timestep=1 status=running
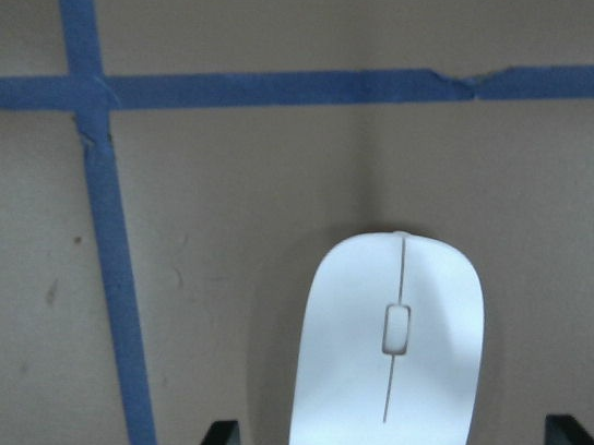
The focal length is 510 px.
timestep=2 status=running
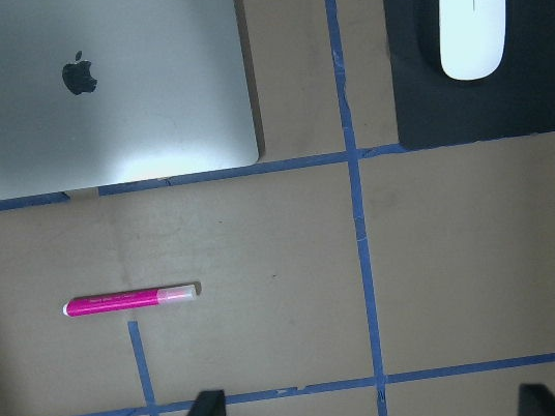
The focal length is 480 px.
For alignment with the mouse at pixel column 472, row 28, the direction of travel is right.
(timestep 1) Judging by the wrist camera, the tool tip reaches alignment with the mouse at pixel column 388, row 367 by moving up.
